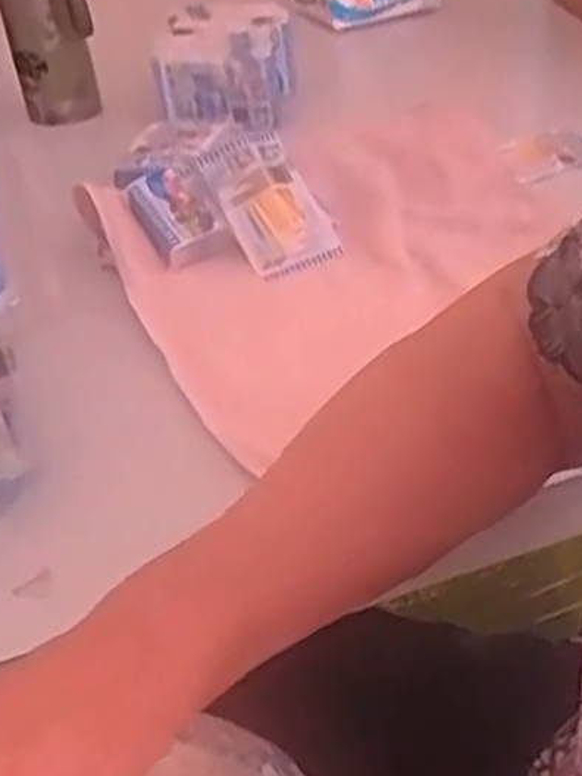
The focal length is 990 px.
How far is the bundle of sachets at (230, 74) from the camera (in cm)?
91.1
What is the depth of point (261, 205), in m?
0.692
